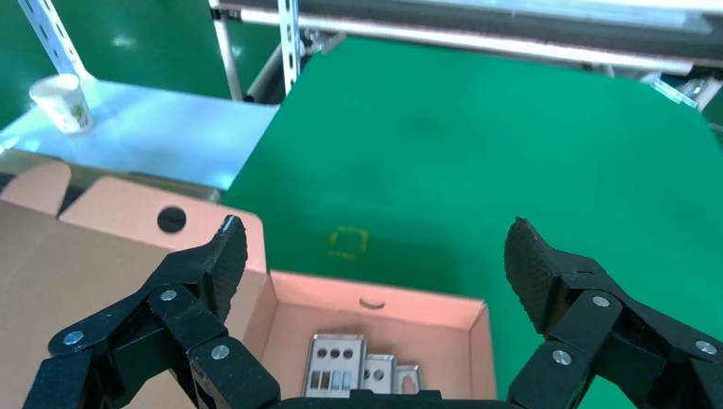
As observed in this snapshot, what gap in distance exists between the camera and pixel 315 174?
0.473 metres

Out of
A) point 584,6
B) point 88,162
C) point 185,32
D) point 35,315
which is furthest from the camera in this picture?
point 185,32

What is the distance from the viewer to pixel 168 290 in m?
0.107

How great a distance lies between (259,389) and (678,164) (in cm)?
60.7

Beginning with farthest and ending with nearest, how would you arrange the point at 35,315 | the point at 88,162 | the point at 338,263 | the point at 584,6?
1. the point at 584,6
2. the point at 88,162
3. the point at 338,263
4. the point at 35,315

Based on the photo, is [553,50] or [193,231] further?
[553,50]

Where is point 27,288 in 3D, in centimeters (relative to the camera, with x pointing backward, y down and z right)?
(-28.7, 6.1, -24.1)

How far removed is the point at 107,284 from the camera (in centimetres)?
29.6

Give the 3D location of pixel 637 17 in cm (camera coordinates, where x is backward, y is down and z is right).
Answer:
(-81.2, -37.2, 54.8)

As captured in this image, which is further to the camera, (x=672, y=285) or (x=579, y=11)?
(x=579, y=11)

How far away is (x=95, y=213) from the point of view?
0.327m

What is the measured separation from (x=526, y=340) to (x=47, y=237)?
0.402 meters

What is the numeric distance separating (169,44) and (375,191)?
6.555 ft

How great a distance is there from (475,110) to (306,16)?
19.92 inches

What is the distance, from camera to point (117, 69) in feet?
6.120

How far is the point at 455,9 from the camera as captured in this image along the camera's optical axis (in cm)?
86.0

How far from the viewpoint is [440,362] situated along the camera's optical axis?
1.067ft

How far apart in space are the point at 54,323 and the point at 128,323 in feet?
0.785

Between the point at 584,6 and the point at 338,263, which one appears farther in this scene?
the point at 584,6

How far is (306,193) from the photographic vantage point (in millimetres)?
452

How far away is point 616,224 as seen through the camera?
442 mm

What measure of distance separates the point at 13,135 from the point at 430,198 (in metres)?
0.709

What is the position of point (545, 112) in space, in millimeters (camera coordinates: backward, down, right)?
(-569, -128, 256)
